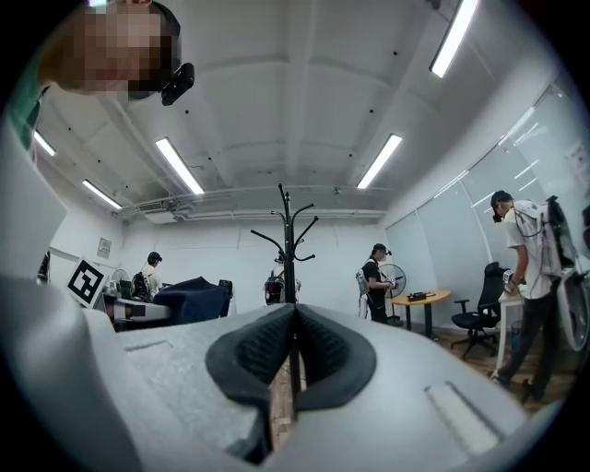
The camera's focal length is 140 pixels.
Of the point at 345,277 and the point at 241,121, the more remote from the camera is the point at 345,277.
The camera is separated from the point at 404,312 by 2.6 metres.
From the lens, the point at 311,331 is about 0.1 metres away.
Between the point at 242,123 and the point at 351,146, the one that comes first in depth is the point at 242,123.
